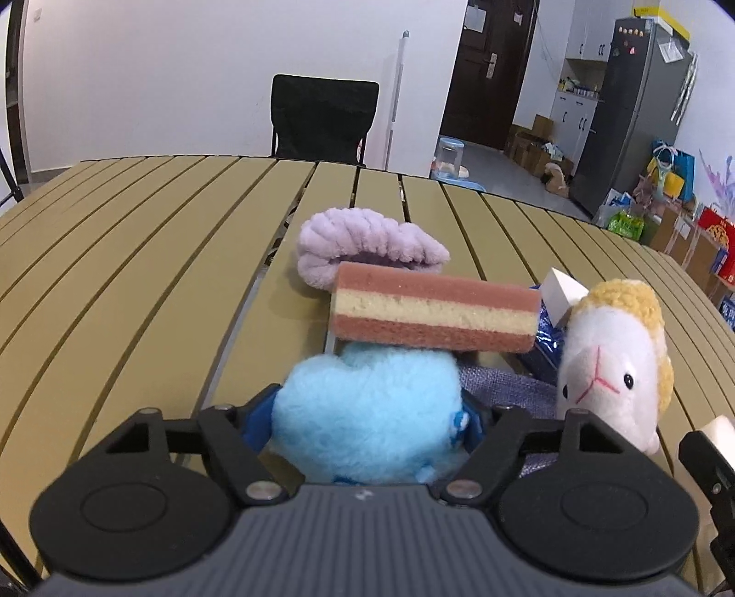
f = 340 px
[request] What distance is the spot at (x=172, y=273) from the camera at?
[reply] 23 cm
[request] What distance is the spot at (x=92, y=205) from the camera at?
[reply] 30 cm
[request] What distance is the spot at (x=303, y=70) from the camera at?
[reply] 129 cm
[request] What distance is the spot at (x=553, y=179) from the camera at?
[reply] 257 cm
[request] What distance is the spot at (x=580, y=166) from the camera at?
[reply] 237 cm
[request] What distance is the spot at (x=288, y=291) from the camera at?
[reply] 23 cm
